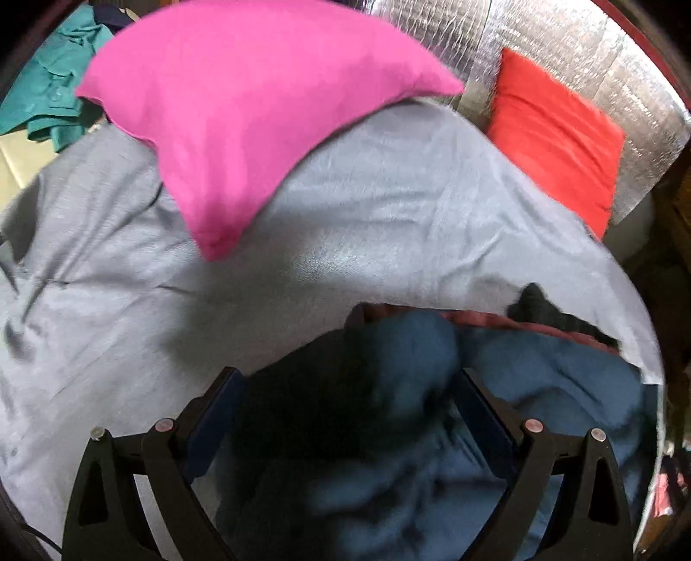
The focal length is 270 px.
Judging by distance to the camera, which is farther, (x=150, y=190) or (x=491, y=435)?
(x=150, y=190)

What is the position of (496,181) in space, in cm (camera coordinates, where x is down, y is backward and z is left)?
(-14.9, -28.2, -19.6)

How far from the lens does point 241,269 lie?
0.185 meters

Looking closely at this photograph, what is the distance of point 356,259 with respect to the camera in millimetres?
214

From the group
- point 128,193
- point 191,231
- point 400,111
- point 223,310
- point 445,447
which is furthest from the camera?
point 400,111

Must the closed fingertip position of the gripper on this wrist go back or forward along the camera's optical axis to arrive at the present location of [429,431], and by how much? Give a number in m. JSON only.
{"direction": "back", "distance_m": 0.034}

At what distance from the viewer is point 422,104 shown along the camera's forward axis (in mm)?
277

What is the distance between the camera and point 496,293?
234 millimetres

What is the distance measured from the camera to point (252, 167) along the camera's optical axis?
146 mm

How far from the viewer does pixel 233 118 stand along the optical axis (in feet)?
0.407

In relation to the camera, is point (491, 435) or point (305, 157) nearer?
point (491, 435)

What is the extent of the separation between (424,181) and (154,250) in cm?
27.4

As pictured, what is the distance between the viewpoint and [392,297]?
0.209m

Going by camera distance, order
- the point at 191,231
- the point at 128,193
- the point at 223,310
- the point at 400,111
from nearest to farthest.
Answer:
the point at 191,231, the point at 223,310, the point at 128,193, the point at 400,111

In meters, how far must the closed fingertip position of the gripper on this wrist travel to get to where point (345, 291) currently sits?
0.080

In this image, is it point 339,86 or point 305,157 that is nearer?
point 339,86

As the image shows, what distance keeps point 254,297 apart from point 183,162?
0.348 ft

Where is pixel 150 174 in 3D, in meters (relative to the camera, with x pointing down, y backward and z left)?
(-0.133, -0.209, 0.214)

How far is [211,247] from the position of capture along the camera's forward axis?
15.1 centimetres

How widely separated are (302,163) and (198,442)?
0.260 m

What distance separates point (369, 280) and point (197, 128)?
168 mm

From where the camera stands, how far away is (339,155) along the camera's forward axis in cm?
24.6

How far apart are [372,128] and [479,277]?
7.59 inches

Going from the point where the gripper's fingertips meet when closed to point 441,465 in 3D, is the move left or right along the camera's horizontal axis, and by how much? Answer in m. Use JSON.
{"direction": "right", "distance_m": 0.041}

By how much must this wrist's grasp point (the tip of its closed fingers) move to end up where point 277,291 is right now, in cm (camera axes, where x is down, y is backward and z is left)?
(-3.8, -5.5, 4.9)

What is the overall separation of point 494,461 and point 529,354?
0.070m

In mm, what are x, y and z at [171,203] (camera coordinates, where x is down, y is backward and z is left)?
(-99, -224, 185)
